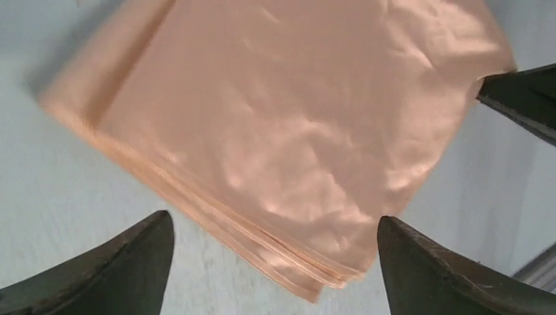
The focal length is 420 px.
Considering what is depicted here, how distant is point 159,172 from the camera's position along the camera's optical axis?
231mm

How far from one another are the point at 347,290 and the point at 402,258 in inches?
9.92

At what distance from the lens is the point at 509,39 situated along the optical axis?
15.35 inches

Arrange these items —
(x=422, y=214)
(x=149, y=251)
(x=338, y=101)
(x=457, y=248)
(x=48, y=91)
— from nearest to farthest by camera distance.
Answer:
(x=149, y=251), (x=48, y=91), (x=338, y=101), (x=422, y=214), (x=457, y=248)

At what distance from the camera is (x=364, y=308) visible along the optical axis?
1.239ft

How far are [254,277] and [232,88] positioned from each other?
0.135m

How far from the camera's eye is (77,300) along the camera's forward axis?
0.258ft

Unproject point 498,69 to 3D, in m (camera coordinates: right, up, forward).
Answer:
(0.176, 0.070, 0.331)

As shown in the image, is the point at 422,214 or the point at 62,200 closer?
the point at 62,200

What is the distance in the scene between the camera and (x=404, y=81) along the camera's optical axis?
1.039 feet

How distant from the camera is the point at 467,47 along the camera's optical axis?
32.2cm

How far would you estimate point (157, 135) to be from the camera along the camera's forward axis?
8.84 inches

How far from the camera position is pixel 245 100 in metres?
0.249

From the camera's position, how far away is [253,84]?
0.818ft

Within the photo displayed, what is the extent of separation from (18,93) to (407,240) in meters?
0.175

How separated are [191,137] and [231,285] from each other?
111 millimetres

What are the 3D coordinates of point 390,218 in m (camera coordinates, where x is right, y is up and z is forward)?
(0.039, -0.021, 0.140)

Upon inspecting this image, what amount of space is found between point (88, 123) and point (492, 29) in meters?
0.302

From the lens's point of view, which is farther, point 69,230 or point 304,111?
point 304,111

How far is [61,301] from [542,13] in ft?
1.577

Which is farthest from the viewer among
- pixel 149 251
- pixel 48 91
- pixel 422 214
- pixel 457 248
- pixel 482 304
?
pixel 457 248

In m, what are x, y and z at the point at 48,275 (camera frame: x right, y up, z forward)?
(-0.050, -0.026, 0.089)

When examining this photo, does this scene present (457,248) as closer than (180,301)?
No
